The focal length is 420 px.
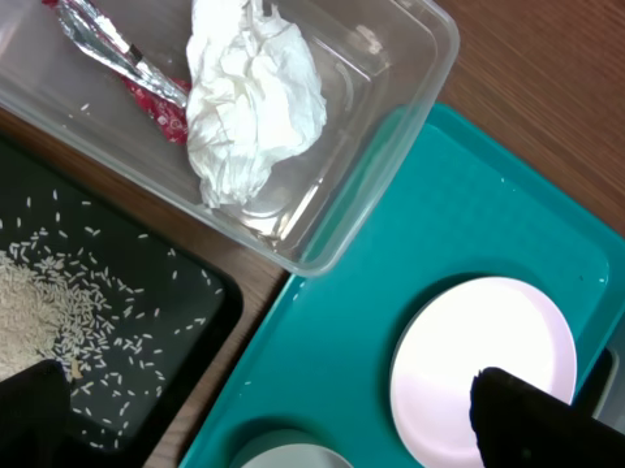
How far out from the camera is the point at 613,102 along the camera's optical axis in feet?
1.439

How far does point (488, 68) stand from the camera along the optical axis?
0.399 metres

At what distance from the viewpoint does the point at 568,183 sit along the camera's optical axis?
42.9 cm

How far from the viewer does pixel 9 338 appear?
0.294 m

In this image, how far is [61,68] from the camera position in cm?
29.3

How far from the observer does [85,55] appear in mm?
297

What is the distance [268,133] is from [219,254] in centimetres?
10.6

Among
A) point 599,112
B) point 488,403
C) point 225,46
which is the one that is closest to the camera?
point 488,403

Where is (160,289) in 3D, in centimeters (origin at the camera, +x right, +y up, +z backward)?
(-12.0, -4.4, -32.4)

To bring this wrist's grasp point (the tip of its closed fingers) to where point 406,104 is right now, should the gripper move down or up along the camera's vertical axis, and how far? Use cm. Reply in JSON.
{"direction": "up", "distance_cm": 12.1}

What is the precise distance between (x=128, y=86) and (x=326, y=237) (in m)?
0.183

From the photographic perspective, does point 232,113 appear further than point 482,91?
No

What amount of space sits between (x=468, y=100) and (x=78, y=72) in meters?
0.327

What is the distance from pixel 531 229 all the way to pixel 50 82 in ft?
1.414

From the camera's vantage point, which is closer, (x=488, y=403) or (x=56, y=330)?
(x=488, y=403)

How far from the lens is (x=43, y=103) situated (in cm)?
29.1

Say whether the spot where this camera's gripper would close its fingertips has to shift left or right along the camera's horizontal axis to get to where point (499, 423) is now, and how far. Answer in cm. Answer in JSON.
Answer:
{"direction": "right", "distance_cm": 4.8}

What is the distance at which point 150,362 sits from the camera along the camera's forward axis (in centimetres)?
32.5

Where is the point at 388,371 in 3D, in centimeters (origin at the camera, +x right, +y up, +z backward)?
(6.7, -12.3, -38.6)

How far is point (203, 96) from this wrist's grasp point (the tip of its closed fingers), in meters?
0.237

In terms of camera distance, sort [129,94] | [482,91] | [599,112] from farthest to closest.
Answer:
[599,112] → [482,91] → [129,94]

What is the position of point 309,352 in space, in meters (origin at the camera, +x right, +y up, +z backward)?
(-0.004, -0.102, -0.364)

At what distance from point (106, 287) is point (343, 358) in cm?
20.6

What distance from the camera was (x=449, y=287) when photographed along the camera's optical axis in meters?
0.398

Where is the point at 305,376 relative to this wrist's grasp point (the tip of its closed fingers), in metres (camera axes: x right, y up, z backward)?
(0.003, -0.089, -0.269)

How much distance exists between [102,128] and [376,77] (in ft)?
0.734

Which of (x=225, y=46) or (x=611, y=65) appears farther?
(x=611, y=65)
